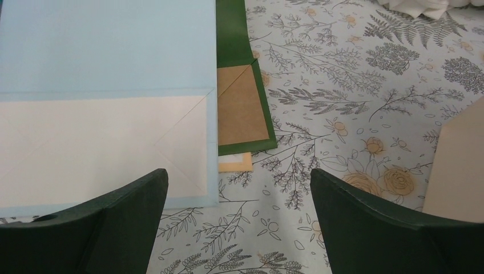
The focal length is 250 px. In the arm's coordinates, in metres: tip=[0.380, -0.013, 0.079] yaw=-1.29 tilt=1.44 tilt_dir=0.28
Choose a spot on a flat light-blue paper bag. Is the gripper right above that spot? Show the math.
Flat light-blue paper bag: pixel (103, 85)
Where the gripper would land: (237, 205)
Offset right in the picture ≈ -0.131 m
Offset up in the picture ≈ 0.103 m
Picture right, in the arm's axes = (cos(yaw), sin(yaw)) = (cos(-1.29), sin(-1.29)) = (0.277, -0.961)
Picture up, in the arm's axes = (-sin(yaw), cos(yaw)) = (0.961, 0.277)
Move = offset right × picture right + offset up × picture up = -0.131 × (0.277, -0.961) + 0.103 × (0.961, 0.277) = (0.063, 0.154) m
New position = tip + move = (0.380, -0.013) + (0.063, 0.154) = (0.443, 0.141) m
Length of the move = √(0.063² + 0.154²) = 0.166 m
Lined up (within 0.02 m)? 0.166 ≥ 0.02, so no
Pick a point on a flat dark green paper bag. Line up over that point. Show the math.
Flat dark green paper bag: pixel (231, 29)
Where the gripper would land: (237, 205)
Offset right in the picture ≈ -0.012 m
Offset up in the picture ≈ 0.197 m
Picture right, in the arm's axes = (cos(yaw), sin(yaw)) = (cos(-1.29), sin(-1.29)) = (0.277, -0.961)
Picture up, in the arm's axes = (-sin(yaw), cos(yaw)) = (0.961, 0.277)
Move = offset right × picture right + offset up × picture up = -0.012 × (0.277, -0.961) + 0.197 × (0.961, 0.277) = (0.186, 0.066) m
New position = tip + move = (0.380, -0.013) + (0.186, 0.066) = (0.566, 0.053) m
Length of the move = √(0.186² + 0.066²) = 0.197 m
Lined up before the move (within 0.02 m)? 0.197 ≥ 0.02, so no
